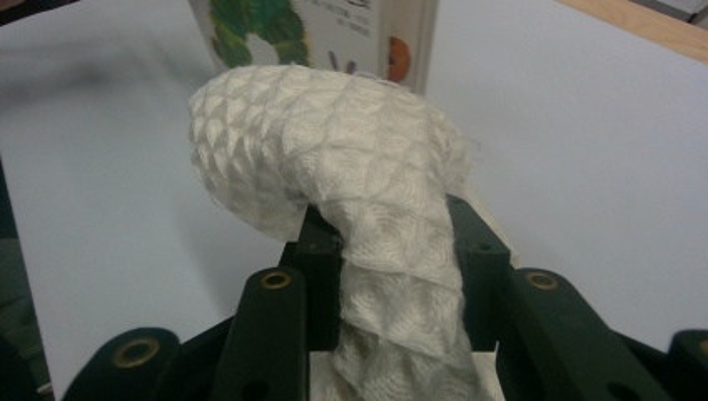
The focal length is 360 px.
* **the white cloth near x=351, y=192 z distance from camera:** 8.3 centimetres
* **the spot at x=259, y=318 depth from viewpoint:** 6.2 centimetres
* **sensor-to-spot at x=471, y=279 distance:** 7.7 centimetres
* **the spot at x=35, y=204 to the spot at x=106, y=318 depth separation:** 4.9 centimetres
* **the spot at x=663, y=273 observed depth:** 20.4 centimetres
